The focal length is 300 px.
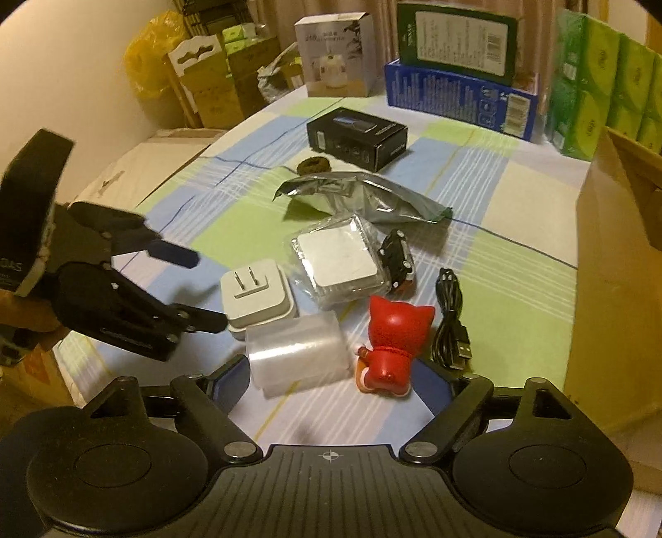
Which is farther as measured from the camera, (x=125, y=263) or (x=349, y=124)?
(x=349, y=124)

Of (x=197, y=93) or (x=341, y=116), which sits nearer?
(x=341, y=116)

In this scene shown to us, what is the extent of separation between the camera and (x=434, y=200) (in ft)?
1.13

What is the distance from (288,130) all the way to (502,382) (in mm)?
505

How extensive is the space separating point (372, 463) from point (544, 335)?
25.2 centimetres

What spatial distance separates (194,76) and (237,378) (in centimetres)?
136.6

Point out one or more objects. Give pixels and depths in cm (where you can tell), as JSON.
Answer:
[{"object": "black box", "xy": [356, 137], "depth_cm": 37.0}, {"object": "silver foil bag", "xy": [364, 197], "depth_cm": 30.3}, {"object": "small black toy car", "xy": [397, 257], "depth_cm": 26.8}, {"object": "clear plastic case", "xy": [296, 352]}, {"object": "white plug adapter", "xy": [257, 294], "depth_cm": 25.9}, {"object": "brown ring", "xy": [313, 166]}]

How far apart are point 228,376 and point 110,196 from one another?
1.41m

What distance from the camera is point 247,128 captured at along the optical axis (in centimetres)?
53.8

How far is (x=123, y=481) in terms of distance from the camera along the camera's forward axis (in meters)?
0.04

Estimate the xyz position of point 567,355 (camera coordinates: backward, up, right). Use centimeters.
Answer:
(-21.0, -6.0, 21.0)

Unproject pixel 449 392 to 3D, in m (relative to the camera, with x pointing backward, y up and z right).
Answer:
(-0.094, -0.035, 0.040)

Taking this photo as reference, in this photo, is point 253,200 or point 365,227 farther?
point 253,200

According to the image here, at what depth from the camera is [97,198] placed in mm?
1102

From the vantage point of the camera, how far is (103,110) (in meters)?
1.09

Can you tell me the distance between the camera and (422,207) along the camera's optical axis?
283 mm

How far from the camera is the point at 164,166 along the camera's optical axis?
109.8 cm

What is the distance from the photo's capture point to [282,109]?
56.8 cm
